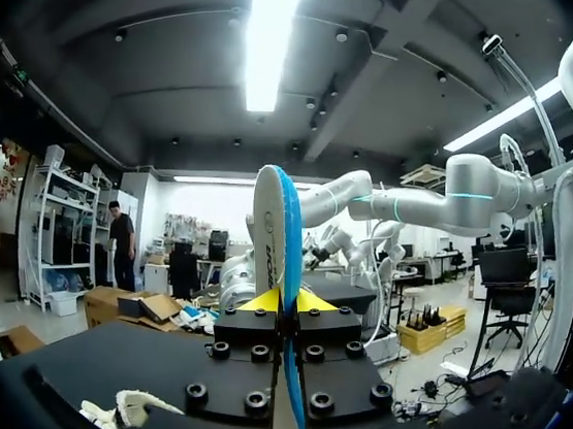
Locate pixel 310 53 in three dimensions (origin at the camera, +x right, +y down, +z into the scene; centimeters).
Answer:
(28.8, -199.9, 215.2)

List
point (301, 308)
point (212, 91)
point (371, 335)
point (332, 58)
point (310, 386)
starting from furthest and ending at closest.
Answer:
point (212, 91) → point (332, 58) → point (371, 335) → point (301, 308) → point (310, 386)

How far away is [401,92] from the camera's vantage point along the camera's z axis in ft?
8.810

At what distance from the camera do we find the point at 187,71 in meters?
2.370

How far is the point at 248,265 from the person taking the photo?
0.432 meters

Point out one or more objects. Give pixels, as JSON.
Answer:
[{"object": "white underside", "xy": [279, 236]}]

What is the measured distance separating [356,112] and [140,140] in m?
4.617

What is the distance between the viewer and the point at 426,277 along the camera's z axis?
485.8 centimetres

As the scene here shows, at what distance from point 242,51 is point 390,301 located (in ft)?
10.600

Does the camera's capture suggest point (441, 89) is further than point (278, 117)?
No

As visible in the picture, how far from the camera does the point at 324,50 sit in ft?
6.820

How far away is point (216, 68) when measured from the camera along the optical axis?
2392mm

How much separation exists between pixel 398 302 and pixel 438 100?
322.7cm

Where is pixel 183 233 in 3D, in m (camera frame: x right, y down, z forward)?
(-2.374, 0.447, 4.622)

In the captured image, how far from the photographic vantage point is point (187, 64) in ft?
7.319

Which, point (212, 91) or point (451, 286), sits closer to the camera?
point (212, 91)

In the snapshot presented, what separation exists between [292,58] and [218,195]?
11.508 ft

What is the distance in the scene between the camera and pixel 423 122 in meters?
3.303
